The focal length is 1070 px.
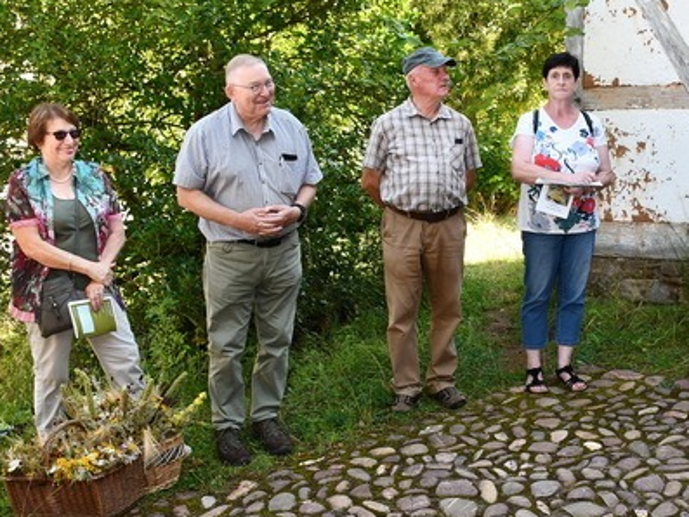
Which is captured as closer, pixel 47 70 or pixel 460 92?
pixel 47 70

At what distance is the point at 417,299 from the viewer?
5.56 metres

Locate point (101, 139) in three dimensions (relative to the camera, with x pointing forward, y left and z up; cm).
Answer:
(691, 155, 76)

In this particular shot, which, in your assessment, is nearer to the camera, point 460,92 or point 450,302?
point 450,302

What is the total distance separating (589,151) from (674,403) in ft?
4.48

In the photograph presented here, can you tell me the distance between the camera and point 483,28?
15150 mm

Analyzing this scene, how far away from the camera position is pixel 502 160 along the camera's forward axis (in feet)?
47.2

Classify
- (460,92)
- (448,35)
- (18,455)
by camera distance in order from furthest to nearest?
1. (448,35)
2. (460,92)
3. (18,455)

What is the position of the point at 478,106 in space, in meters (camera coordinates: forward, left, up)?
(7.78, -0.98, 1.11)

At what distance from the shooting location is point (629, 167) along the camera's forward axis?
691 centimetres

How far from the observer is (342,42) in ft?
23.4

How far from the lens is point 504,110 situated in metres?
15.1

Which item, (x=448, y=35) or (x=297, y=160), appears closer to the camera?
(x=297, y=160)

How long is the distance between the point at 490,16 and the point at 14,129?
390 inches

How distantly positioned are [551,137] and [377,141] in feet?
2.95

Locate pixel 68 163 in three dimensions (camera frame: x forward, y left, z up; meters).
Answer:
(4.87, 1.24, 0.43)

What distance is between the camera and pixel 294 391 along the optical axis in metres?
6.19

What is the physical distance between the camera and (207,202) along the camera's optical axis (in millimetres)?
4925

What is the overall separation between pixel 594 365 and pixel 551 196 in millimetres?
1239

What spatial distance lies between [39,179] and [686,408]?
3.32 metres

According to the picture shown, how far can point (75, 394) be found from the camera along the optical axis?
188 inches

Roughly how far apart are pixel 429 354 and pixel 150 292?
6.20 ft

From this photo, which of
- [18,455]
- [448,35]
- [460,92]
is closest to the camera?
[18,455]
